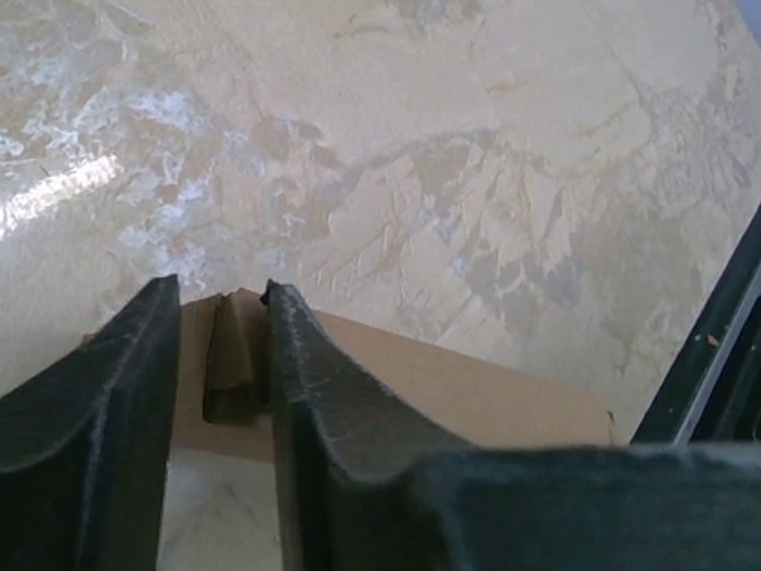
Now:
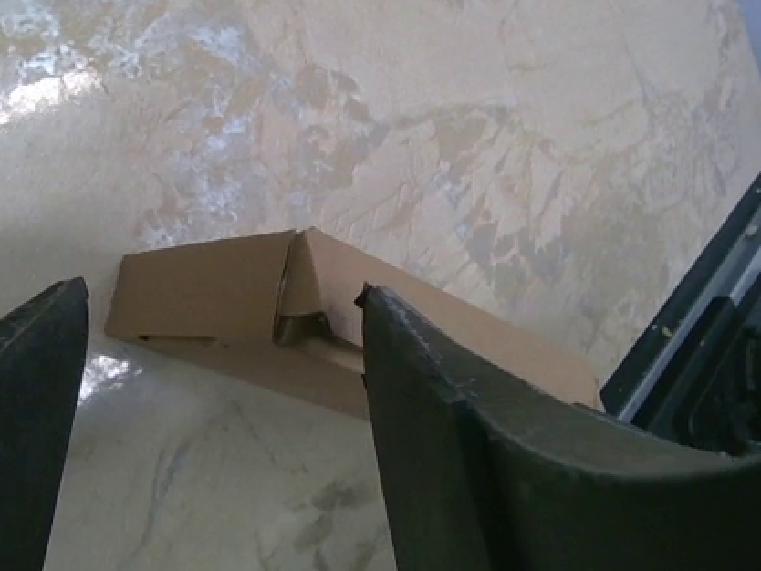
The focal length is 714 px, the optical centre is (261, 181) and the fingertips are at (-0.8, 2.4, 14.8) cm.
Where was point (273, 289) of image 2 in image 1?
[203, 361]
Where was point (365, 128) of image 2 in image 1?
[336, 173]
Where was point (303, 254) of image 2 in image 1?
[229, 318]
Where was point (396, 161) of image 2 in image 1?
[375, 202]
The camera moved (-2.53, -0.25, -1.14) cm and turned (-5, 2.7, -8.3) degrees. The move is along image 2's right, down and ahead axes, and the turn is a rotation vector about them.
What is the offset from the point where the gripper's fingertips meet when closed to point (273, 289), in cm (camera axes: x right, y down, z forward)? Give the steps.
In image 1: (203, 361)
Lens distortion: small
Without the rotation = (203, 361) rotated by (5, -2.7, 8.3) degrees = (150, 285)
Disparity in x = 150 − 273 = -123 px
Pixels from centre = 150 − 261 = -111 px
Depth = (focal length × move right − pixels from centre × move ahead) ÷ disparity = (714 × (-2.53) − (-111) × (-1.14)) ÷ (-123) = (-1806.42 − 126.54) ÷ (-123) = -1932.96 ÷ (-123) = 15.7 cm
Right of the camera = (x − centre x) × depth ÷ focal length = (273 − 261) × 15.7 ÷ 714 = 0.3 cm
Down from the camera = (y − centre y) × depth ÷ focal length = (289 − 181) × 15.7 ÷ 714 = 2.4 cm
From the fingertips = (right, down, depth) − fingertips = (0.3, 2.4, 15.7) − (-0.8, 2.4, 14.8) = (1.1, 0.0, 0.9) cm
Between the fingers? maybe
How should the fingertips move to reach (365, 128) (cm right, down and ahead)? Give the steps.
In image 1: (336, 173)
Lens distortion: small
Without the rotation = (336, 173) rotated by (5, -2.7, 8.3) degrees = (307, 119)
Disparity in x = 307 − 365 = -58 px
Pixels from centre = 307 − 261 = 46 px
Depth = (focal length × move right − pixels from centre × move ahead) ÷ disparity = (714 × (-2.53) − 46 × (-1.14)) ÷ (-58) = (-1806.42 − (-52.44)) ÷ (-58) = -1753.98 ÷ (-58) = 30.2 cm
Right of the camera = (x − centre x) × depth ÷ focal length = (365 − 261) × 30.2 ÷ 714 = 4.4 cm
Down from the camera = (y − centre y) × depth ÷ focal length = (128 − 181) × 30.2 ÷ 714 = -2.2 cm
From the fingertips = (right, down, depth) − fingertips = (4.4, -2.2, 30.2) − (-0.8, 2.4, 14.8) = (5.2, -4.6, 15.4) cm
Between the fingers? no
